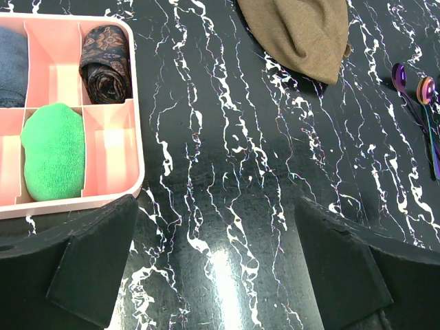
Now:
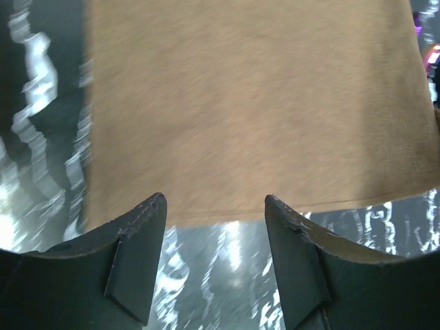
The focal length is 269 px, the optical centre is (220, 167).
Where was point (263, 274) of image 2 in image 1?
hidden
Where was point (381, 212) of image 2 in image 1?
[422, 215]
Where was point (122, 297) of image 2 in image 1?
on the gripper
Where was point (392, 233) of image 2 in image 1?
out of view
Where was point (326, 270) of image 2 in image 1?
on the gripper
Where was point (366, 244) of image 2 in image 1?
[413, 243]
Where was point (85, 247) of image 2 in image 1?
on the gripper
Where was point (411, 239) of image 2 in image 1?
out of view
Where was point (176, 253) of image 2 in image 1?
[250, 248]
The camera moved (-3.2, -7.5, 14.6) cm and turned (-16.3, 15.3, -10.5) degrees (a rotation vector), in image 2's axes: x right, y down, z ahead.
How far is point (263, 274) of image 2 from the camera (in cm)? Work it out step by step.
Match in image 1: hidden, so can't triangulate
Estimated depth ~ 28.2 cm
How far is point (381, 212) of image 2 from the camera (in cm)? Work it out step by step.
Match in image 1: (422, 215)
Lens distortion: small
With the camera's turn undone = (422, 215) rotated by (16.3, -15.3, 10.5) degrees = (320, 161)
Shift in x = 320 - 381 = -61 px
Pixels from centre = 320 - 220 = 100 px
Depth = (focal length * move right - pixels from centre * move ahead) / shift = (269 * (-3.2) - 100 * 14.6) / (-61) = (-860.8 - 1460) / (-61) = -2320.8 / (-61) = 38.0 cm
